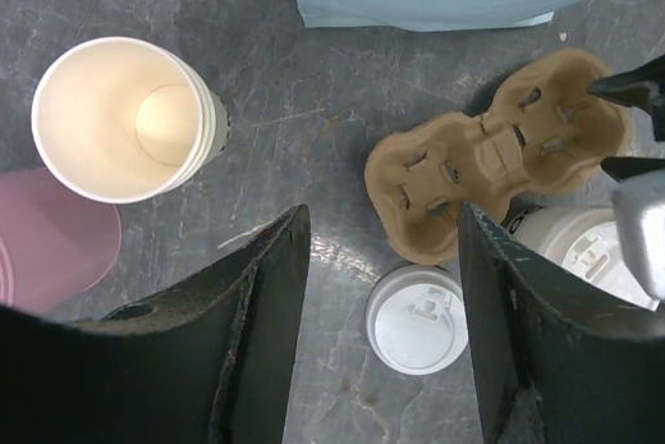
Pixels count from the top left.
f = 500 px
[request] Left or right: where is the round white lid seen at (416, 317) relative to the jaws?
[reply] right
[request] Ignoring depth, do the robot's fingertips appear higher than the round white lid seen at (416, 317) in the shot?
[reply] yes
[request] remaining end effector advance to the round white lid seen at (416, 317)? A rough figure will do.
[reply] 0.07 metres
